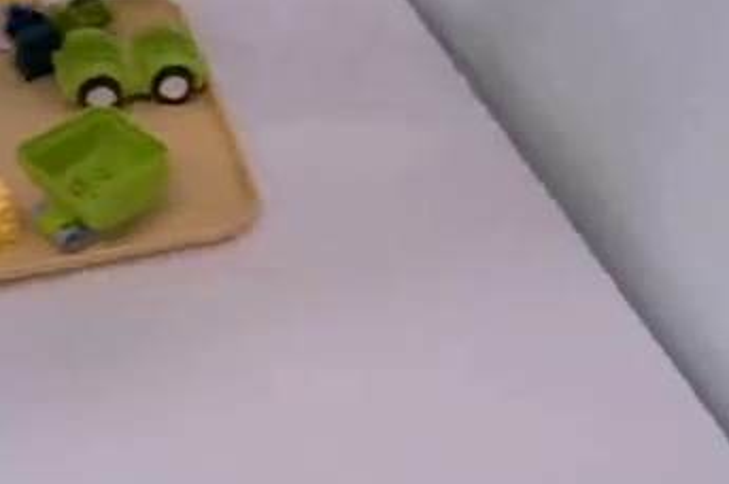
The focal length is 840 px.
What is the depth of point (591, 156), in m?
0.51
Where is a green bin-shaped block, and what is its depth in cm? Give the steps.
Position in the image: (98, 166)
Endpoints: (47, 196), (160, 140)
Span in the image = sqrt((160 - 47)^2 + (196 - 140)^2) = 126 px
True span ≈ 6.9 cm
Depth = focal length * true span / span in the image = 840 * 6.9 / 126 = 46.0 cm
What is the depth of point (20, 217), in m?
0.49
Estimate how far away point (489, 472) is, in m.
0.40
